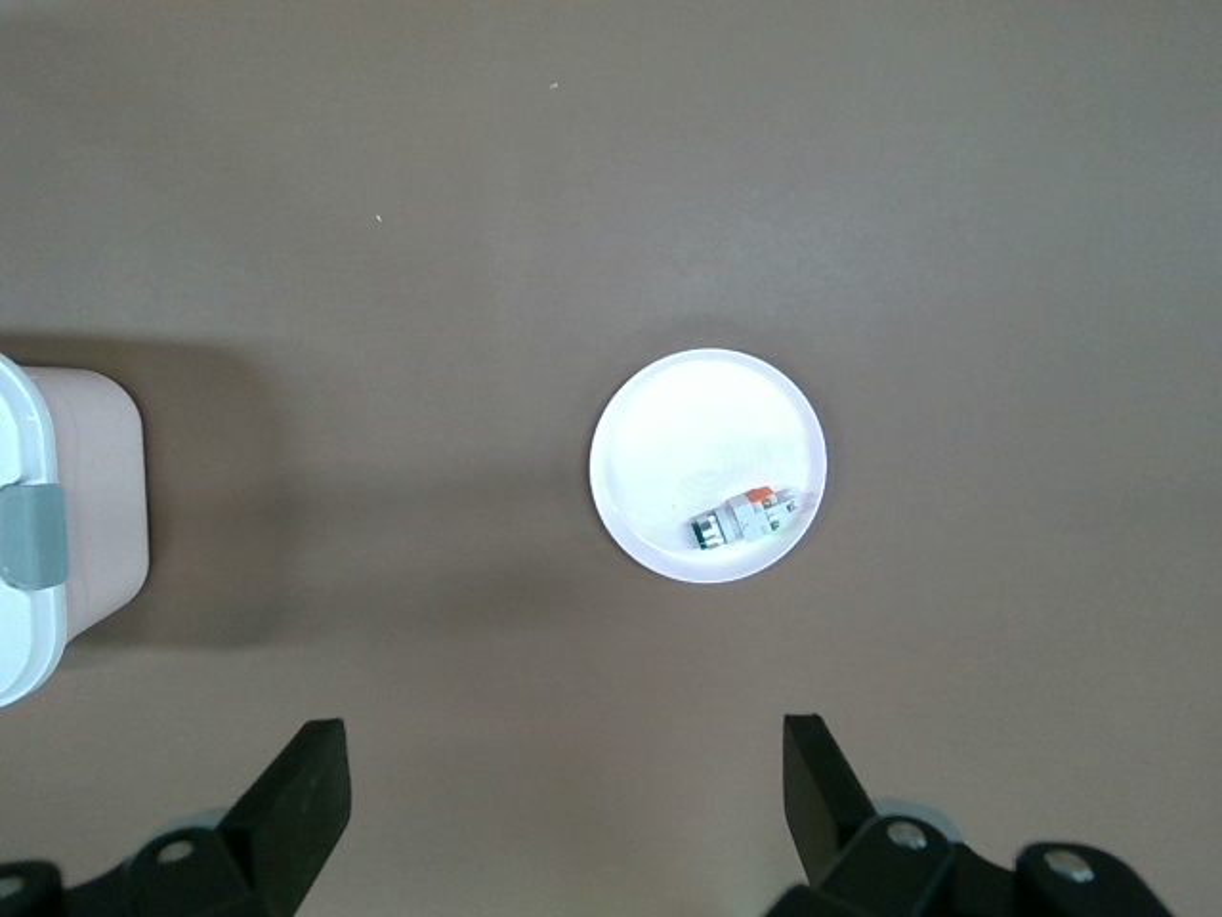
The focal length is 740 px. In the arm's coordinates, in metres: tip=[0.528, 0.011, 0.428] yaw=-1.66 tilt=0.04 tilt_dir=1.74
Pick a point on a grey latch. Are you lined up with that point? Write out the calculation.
Grey latch: pixel (31, 507)
Going straight down, the gripper lands at: (616, 469)
Gap right in the picture ≈ -0.351 m
Gap up in the picture ≈ 0.000 m
Picture right, in the arm's axes = (cos(yaw), sin(yaw)) = (cos(-1.66), sin(-1.66)) = (-0.089, -0.996)
Picture up, in the arm's axes = (-sin(yaw), cos(yaw)) = (0.996, -0.089)
Move = gap right · picture right + gap up · picture up = -0.351 · (-0.089, -0.996) + 0.000 · (0.996, -0.089) = (0.031, 0.350) m
Target = tip + move = (0.528, 0.011) + (0.031, 0.350) = (0.559, 0.361) m
Distance to move = √(0.031² + 0.350²) = 0.351 m
Lined up (within 0.02 m)? 0.351 ≥ 0.02, so no
